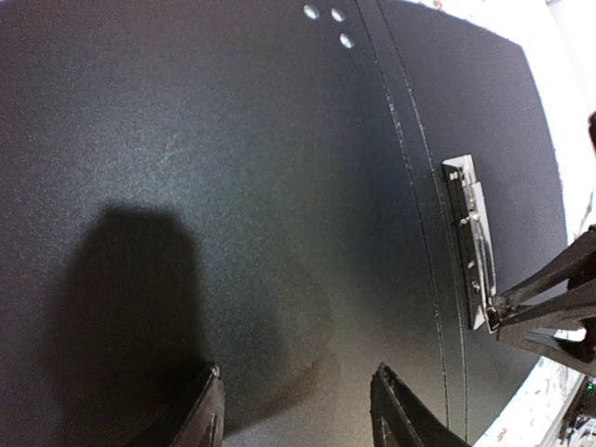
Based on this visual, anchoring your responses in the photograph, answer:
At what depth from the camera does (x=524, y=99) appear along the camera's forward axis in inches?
9.03

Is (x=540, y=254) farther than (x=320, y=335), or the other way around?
(x=540, y=254)

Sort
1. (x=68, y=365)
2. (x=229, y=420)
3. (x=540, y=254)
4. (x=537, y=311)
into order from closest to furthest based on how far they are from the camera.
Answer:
(x=68, y=365) → (x=229, y=420) → (x=537, y=311) → (x=540, y=254)

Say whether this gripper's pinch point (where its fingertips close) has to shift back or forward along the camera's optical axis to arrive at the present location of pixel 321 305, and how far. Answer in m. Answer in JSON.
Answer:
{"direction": "forward", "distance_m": 0.022}

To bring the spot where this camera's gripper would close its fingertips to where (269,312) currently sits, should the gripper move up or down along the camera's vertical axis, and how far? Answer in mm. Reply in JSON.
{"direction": "up", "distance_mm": 21}

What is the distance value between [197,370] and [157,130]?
0.078 m

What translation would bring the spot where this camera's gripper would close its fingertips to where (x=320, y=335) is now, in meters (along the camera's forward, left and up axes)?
(0.021, -0.009, 0.009)

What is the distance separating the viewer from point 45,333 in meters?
0.071

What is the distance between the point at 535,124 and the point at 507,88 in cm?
6.0

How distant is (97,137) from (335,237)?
0.091m

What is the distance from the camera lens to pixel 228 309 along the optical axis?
99 mm

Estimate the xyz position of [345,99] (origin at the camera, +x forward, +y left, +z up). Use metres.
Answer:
(0.126, -0.021, 0.051)

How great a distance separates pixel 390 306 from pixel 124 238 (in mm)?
108

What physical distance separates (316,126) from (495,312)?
14.3cm

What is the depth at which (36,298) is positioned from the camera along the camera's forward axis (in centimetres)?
7.1

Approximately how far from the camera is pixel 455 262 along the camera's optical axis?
0.154 metres

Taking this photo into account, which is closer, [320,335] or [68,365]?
[68,365]

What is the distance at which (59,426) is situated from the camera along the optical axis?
0.223ft

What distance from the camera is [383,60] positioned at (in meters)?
0.140

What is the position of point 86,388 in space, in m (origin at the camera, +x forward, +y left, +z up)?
(0.075, 0.066, -0.053)

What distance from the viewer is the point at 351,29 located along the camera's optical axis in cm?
13.3

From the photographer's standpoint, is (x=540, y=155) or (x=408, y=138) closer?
(x=408, y=138)

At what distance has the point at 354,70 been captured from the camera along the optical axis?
131 mm

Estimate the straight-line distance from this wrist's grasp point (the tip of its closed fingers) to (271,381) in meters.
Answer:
0.015

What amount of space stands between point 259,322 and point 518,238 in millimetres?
199

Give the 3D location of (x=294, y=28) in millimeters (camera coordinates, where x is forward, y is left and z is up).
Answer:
(118, 0, 81)

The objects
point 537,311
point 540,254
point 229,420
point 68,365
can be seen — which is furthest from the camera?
point 540,254
